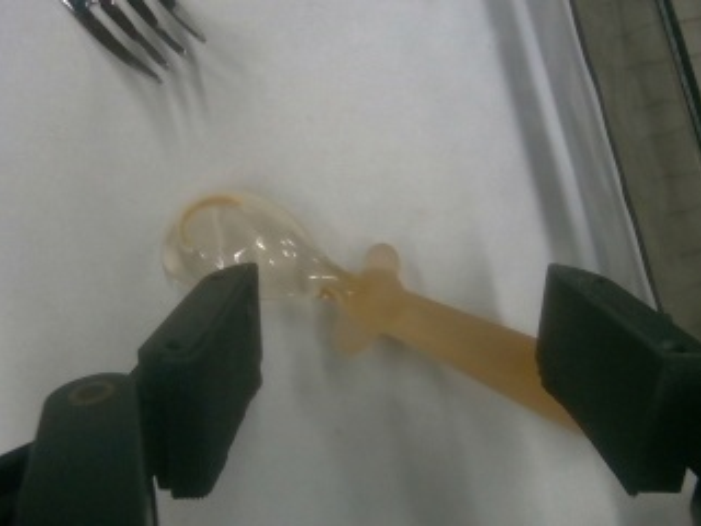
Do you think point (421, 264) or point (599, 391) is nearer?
point (599, 391)

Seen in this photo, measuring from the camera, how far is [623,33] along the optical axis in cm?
11.2

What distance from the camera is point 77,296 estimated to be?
11.9cm

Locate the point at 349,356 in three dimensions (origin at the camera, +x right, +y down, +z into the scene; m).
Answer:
(0.000, 0.024, 0.120)

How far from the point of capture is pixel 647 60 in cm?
10.6

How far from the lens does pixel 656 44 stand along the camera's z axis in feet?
0.337

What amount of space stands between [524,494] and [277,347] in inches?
2.85

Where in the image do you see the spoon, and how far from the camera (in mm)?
(331, 290), 119 mm

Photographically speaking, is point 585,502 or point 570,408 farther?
point 585,502

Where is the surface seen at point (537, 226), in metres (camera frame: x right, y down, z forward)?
(0.050, -0.010, 0.125)

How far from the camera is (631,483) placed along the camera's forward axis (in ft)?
0.231

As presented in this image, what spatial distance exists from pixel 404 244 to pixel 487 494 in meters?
0.066

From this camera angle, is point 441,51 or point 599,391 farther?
point 441,51

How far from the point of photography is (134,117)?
0.124 m

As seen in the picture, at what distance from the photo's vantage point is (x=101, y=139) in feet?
0.404

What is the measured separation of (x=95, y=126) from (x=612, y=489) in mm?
163

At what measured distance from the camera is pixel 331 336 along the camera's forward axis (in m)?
0.121

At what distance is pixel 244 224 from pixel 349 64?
52 millimetres
